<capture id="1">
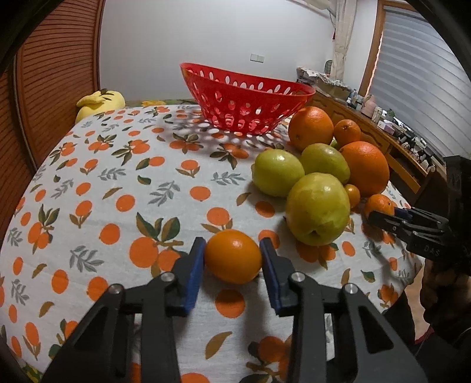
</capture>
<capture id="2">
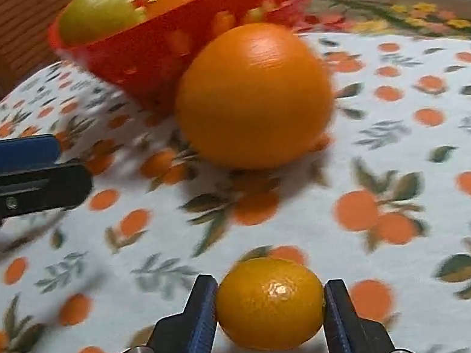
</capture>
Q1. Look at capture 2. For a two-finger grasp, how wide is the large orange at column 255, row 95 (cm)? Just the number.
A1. 8.7

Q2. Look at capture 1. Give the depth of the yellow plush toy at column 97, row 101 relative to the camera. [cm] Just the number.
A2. 60.7

